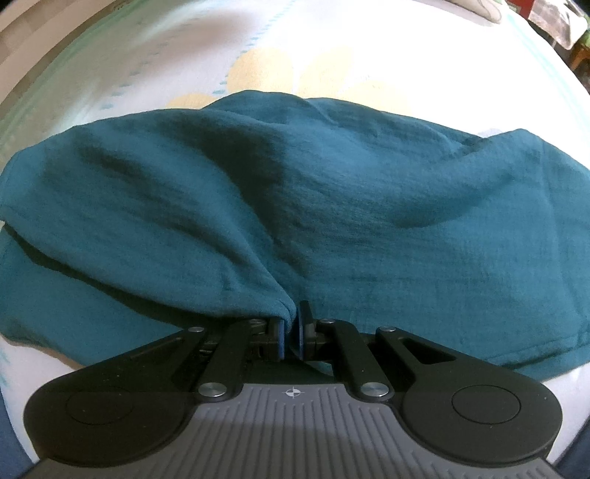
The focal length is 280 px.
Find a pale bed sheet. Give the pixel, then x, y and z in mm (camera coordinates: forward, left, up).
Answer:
(332, 44), at (270, -49, 249)

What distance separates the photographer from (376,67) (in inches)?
9.80

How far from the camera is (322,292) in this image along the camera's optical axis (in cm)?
14.5

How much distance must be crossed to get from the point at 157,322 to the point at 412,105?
0.278 m

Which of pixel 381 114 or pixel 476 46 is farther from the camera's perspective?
pixel 476 46

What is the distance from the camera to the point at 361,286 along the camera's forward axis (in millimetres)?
145

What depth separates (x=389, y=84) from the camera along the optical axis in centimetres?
23.6

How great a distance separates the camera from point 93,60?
0.328 meters

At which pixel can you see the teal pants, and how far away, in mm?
(332, 206), 151 mm

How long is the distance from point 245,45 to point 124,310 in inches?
12.96

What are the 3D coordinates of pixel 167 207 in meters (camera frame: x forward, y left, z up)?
(0.150, 0.074, 0.023)

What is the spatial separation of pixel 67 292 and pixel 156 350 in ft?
0.415

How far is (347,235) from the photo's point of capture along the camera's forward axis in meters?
0.151

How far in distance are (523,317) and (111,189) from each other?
0.295 meters

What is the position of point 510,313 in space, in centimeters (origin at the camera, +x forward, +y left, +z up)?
(13.4, -14.3, -4.4)

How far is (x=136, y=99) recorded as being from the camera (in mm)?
252

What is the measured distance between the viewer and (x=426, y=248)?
0.150 meters

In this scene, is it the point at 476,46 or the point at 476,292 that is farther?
the point at 476,46

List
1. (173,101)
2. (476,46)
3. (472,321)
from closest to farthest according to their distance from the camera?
(472,321)
(173,101)
(476,46)
